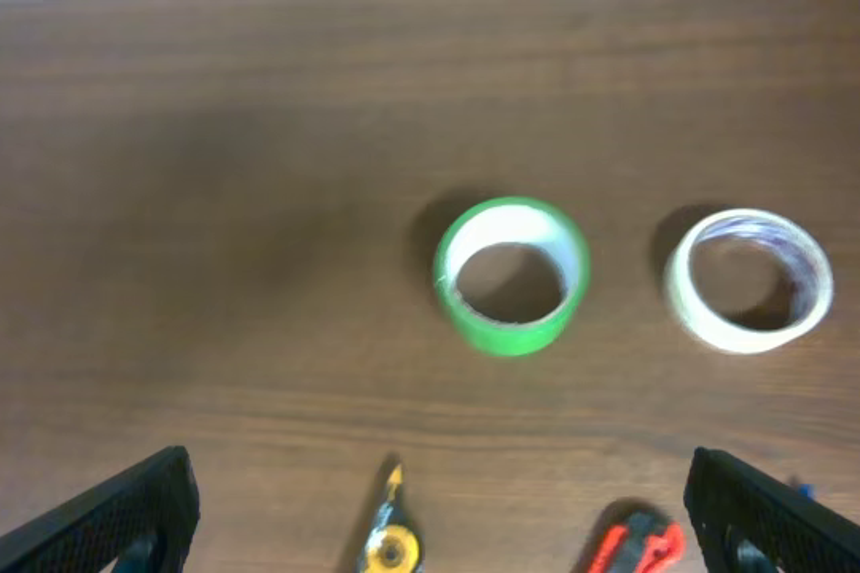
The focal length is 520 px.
1. Let me know the depth of the green tape roll at pixel x=512, y=220. Roughly is fine.
around 339 mm
2. The white tape roll at pixel x=754, y=225 less wide than 60 mm? (Y/N)
N
3. Which one is closer up, the red box cutter at pixel x=644, y=541 or the white tape roll at pixel x=754, y=225?
the red box cutter
4. In three-dimensional space, how far apart are the red box cutter at pixel x=644, y=541 and the green tape roll at pixel x=512, y=220? Roughly is fine.
around 204 mm
